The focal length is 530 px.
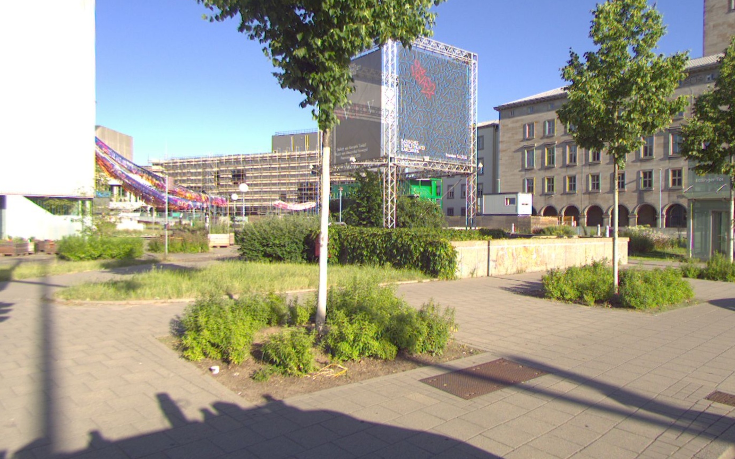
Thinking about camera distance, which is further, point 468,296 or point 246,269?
point 246,269

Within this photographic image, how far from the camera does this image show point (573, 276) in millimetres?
10258

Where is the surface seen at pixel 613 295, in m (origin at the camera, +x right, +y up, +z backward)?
(4.61, -1.19, -9.69)

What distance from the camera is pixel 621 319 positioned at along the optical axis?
775 centimetres

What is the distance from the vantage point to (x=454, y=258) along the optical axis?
507 inches

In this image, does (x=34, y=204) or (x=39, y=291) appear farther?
(x=34, y=204)

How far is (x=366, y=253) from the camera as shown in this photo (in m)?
15.0

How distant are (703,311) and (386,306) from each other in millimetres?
5716

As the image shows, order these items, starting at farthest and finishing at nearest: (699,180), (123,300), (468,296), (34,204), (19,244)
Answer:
1. (34,204)
2. (19,244)
3. (699,180)
4. (468,296)
5. (123,300)

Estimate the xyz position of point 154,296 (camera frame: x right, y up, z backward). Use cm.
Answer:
(-357, -109, -906)

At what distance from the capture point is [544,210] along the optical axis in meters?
78.2

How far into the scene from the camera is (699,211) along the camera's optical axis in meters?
21.3

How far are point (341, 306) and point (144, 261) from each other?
14629 millimetres

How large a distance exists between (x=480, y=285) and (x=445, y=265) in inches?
62.9

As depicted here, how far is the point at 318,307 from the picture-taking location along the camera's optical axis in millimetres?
7227

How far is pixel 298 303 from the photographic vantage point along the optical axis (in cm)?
849

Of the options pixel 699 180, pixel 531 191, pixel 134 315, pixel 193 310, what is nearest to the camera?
pixel 193 310

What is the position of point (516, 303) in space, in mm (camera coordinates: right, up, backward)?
(2614, -1237, -9068)

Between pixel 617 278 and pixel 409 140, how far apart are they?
11726 mm

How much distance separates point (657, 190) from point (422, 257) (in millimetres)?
62657

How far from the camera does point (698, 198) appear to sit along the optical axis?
2133 centimetres

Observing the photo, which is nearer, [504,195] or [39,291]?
[39,291]

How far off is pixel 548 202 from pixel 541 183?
120 inches
